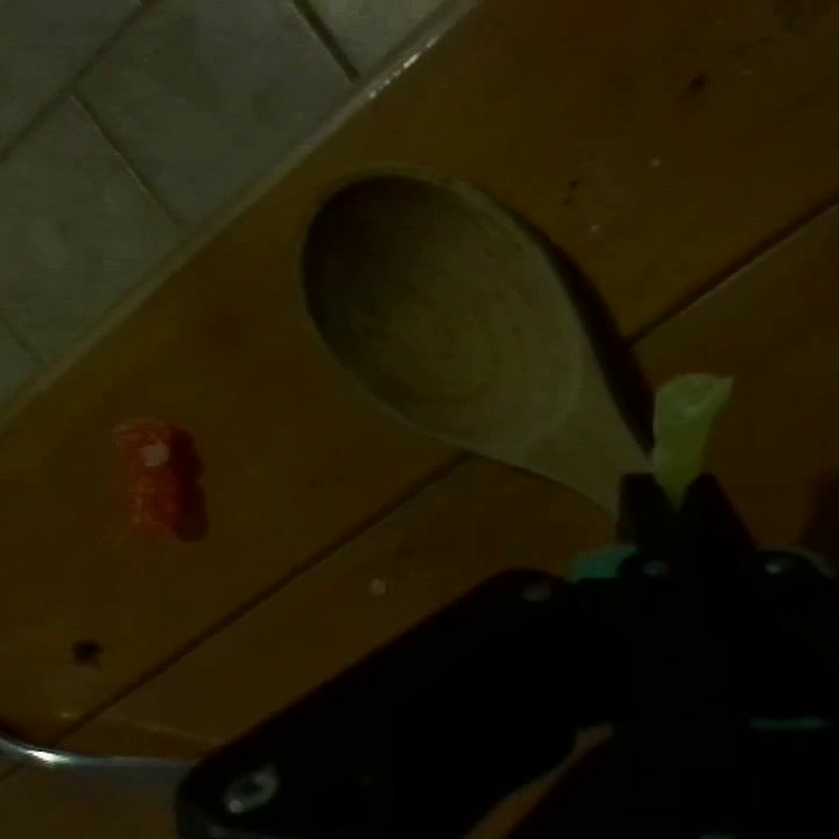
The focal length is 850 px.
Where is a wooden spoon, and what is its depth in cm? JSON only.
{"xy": [443, 310], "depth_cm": 20.3}
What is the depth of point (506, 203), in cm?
19.8
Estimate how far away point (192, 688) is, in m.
0.257
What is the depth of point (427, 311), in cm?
20.4
